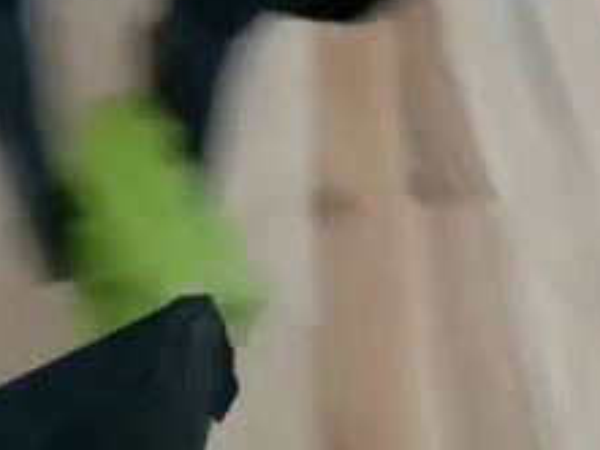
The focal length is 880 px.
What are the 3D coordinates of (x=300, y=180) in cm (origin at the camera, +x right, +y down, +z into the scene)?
(0.2, -2.1, 41.0)

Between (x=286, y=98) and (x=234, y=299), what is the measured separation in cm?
29.2

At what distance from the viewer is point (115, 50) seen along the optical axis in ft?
1.616

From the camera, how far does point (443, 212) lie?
0.387m

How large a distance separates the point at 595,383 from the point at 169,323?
255 mm

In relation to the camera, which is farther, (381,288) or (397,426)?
(381,288)

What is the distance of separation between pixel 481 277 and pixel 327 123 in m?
0.122

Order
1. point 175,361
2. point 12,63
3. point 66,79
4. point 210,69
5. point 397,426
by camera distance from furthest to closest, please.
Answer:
1. point 66,79
2. point 397,426
3. point 210,69
4. point 12,63
5. point 175,361

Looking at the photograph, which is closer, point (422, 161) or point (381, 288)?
point (381, 288)

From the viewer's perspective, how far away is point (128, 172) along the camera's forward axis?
194 millimetres

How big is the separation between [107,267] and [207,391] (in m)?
0.084

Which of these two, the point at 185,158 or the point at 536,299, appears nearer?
the point at 185,158

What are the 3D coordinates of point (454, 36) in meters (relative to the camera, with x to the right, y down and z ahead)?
(0.086, -0.104, 0.481)

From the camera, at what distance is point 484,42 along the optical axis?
477 mm

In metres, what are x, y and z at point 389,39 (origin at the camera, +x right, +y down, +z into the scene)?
(0.050, -0.103, 0.485)

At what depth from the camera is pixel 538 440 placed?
30.6 cm

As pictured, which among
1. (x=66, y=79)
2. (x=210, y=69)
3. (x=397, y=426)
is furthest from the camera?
(x=66, y=79)

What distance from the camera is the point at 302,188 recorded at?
406 mm

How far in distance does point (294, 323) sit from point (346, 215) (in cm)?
6.2

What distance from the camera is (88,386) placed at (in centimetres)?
8.6

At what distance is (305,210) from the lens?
1.299 feet

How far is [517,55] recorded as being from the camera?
1.524 feet

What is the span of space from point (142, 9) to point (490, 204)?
244mm
